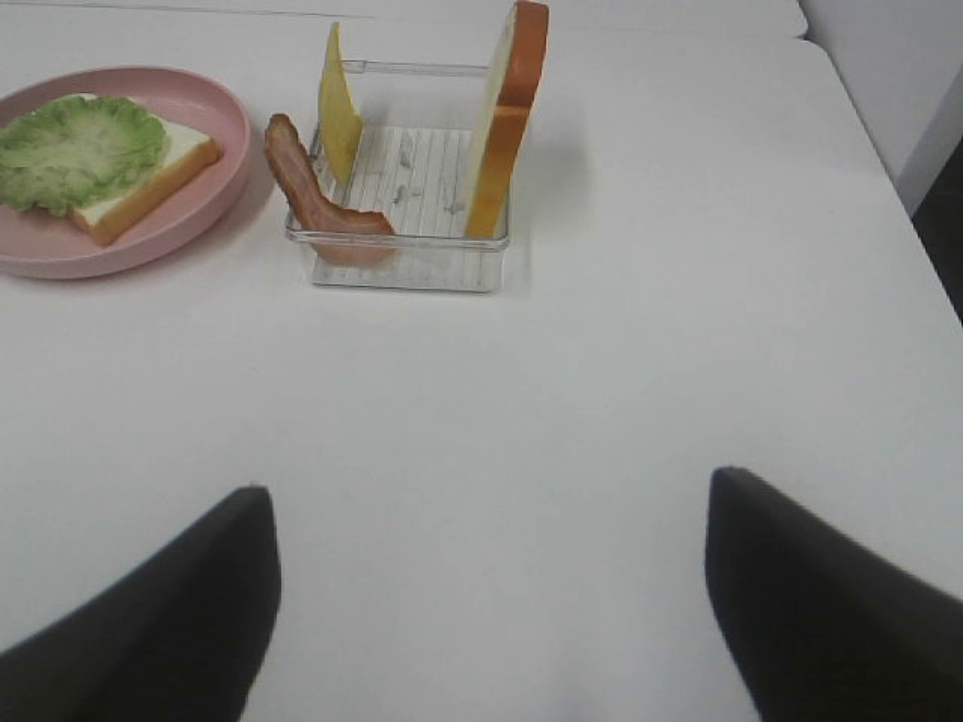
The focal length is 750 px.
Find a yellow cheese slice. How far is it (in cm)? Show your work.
Position in the image: (339, 119)
Opposite edges: (329, 36), (347, 179)
Size in the image = sqrt((347 - 329)**2 + (179 - 36)**2) = 144 px
True size ~ 9.5 cm
Depth = focal length * true size / size in the image = 750 * 9.5 / 144 = 49.5 cm
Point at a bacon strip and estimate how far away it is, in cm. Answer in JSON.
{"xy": [289, 161], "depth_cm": 43.9}
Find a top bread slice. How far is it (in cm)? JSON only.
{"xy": [191, 151], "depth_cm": 51.9}
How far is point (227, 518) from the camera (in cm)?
10.3
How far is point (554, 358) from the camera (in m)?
0.443
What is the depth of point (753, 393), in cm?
43.0
